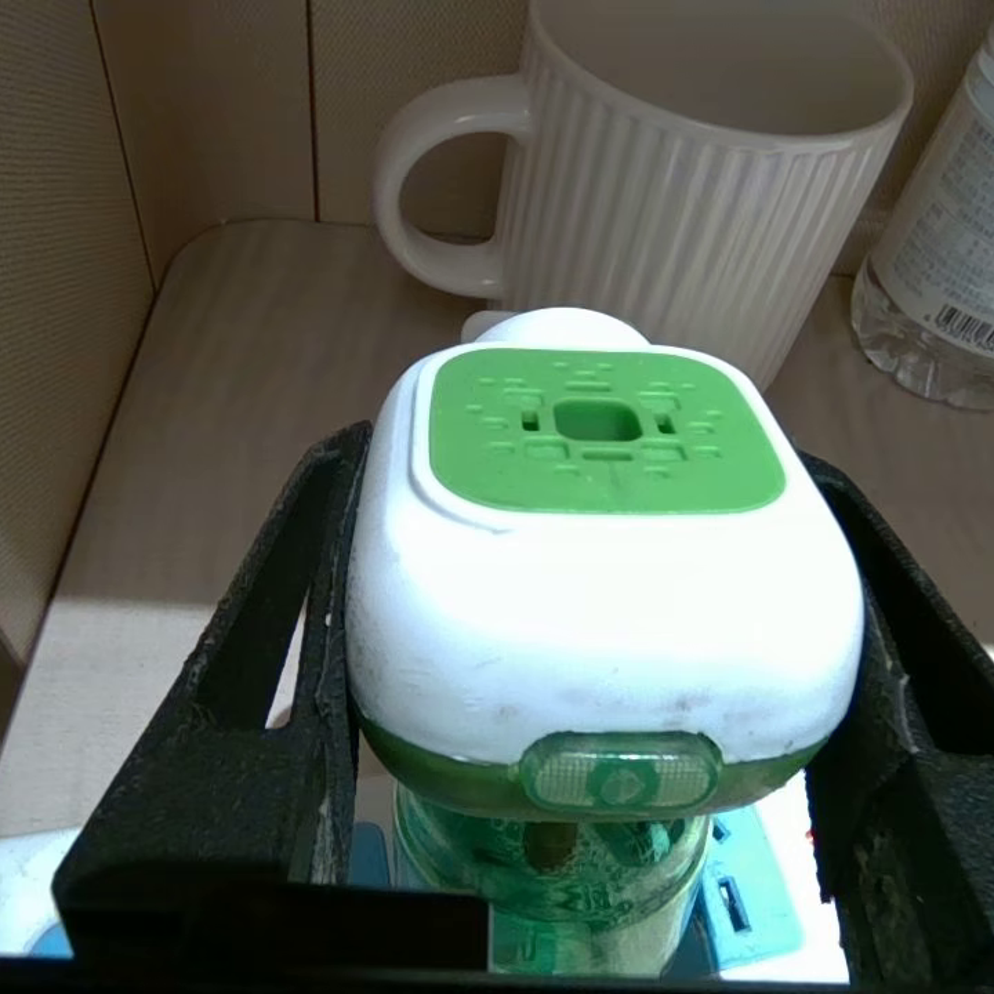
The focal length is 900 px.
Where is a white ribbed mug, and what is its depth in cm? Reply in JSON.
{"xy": [746, 78], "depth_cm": 27.6}
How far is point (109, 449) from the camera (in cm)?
24.9
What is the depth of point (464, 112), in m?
0.22
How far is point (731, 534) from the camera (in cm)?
8.4
